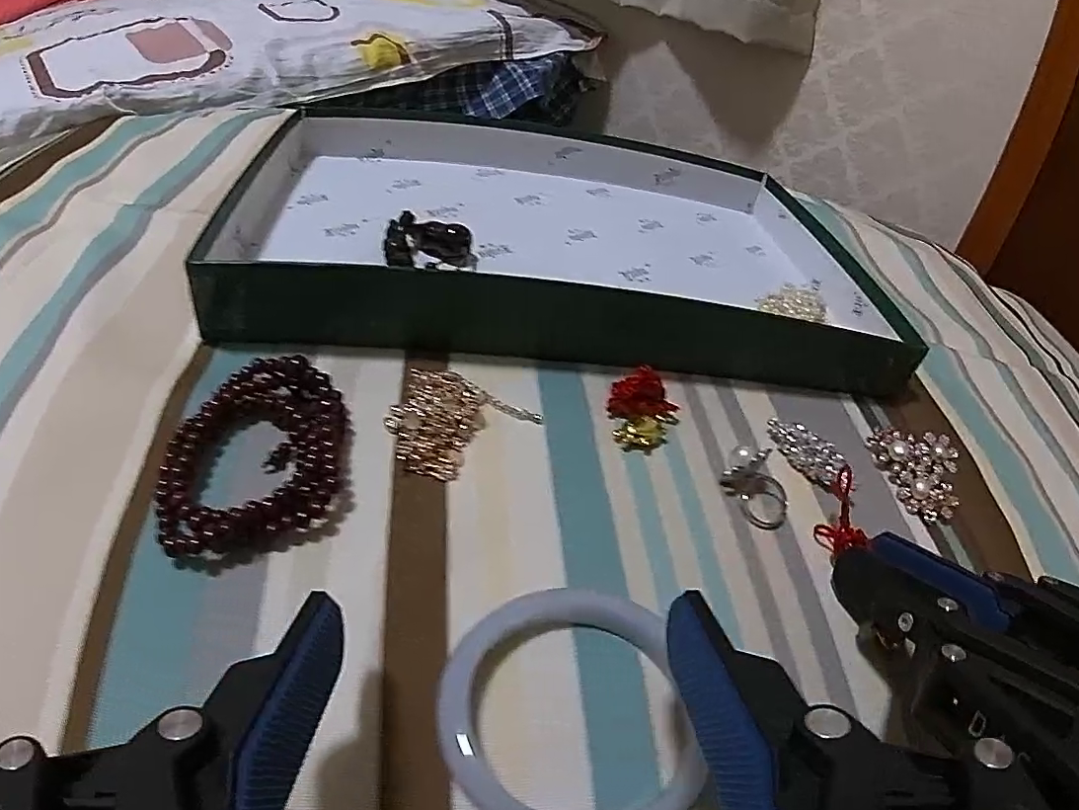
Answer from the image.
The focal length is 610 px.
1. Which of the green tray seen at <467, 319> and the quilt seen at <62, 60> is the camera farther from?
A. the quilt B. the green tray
A.
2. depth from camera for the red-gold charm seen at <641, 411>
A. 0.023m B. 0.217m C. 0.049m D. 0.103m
B.
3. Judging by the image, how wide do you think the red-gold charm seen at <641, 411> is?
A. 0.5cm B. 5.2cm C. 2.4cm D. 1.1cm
C.
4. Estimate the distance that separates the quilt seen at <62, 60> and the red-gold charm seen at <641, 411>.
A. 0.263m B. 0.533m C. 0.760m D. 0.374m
C.
